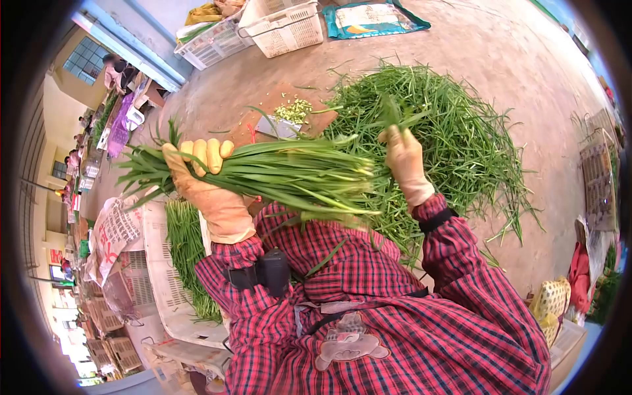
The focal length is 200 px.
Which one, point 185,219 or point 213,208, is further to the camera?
point 185,219

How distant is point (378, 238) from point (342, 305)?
0.40 metres

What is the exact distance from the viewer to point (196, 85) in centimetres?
134.8

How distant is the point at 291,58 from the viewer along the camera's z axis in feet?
3.62

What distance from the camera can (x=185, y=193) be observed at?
211mm

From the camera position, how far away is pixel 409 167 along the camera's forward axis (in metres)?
0.32

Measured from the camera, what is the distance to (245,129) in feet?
2.29

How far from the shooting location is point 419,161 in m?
0.33

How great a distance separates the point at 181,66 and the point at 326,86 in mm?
1445

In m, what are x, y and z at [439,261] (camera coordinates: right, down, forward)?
(0.197, 0.113, 0.292)

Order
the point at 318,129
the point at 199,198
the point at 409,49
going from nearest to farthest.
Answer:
the point at 199,198
the point at 318,129
the point at 409,49

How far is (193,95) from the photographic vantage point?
1.33 m

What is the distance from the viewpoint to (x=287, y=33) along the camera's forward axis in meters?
0.95

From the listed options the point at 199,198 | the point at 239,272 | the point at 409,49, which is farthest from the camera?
the point at 409,49

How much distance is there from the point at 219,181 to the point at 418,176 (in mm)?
315

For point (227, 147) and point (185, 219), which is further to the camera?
point (185, 219)

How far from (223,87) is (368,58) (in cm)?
104.2

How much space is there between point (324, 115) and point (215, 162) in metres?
0.49

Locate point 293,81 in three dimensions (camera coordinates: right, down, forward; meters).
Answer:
(-0.175, -0.657, 1.034)

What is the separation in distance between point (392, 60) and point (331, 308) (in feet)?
3.96

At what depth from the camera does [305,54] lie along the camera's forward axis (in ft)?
3.57

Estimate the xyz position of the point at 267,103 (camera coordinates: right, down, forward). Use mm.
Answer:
(-222, -360, 715)
